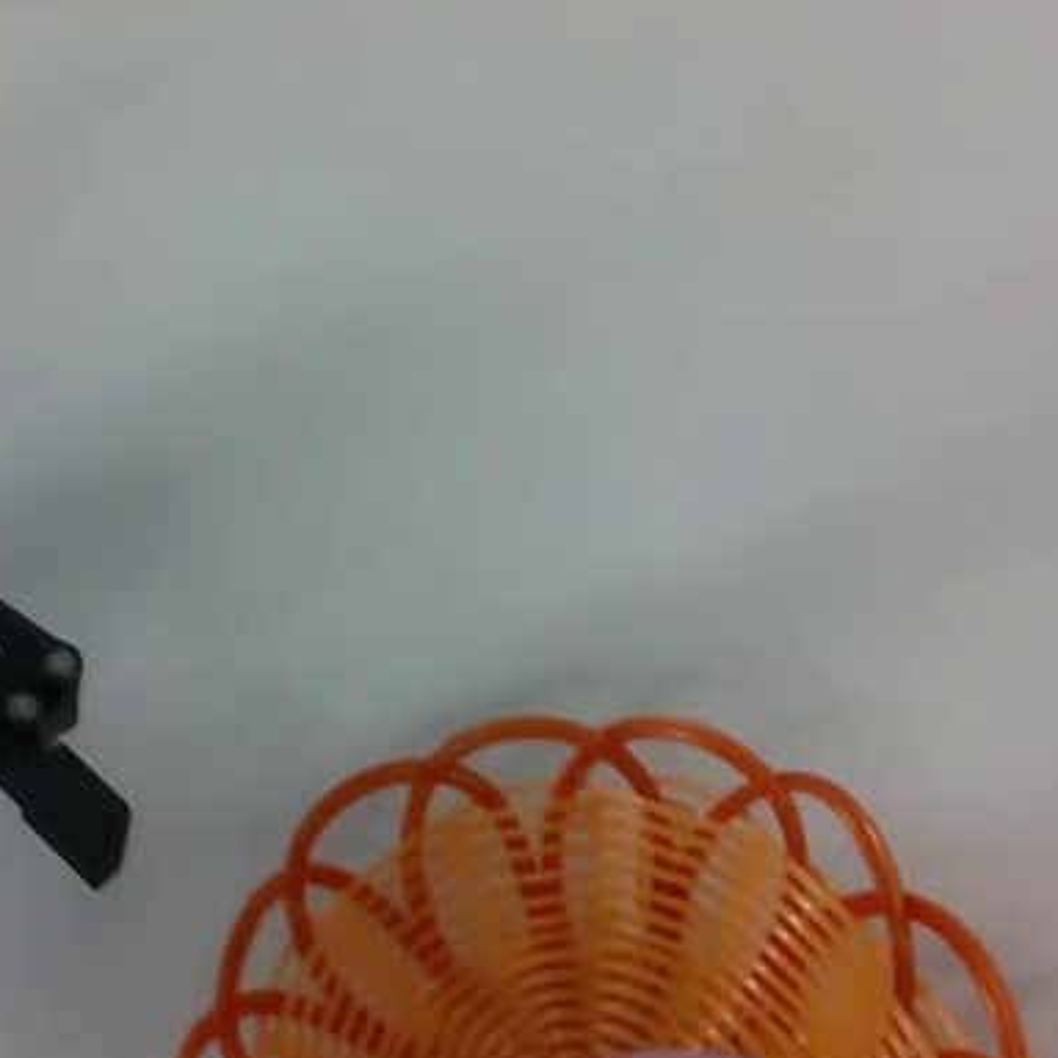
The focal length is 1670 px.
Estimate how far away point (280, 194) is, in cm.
47.9
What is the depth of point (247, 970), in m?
0.290
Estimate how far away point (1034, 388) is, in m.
0.344
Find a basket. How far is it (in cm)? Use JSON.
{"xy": [570, 918], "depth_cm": 28.4}
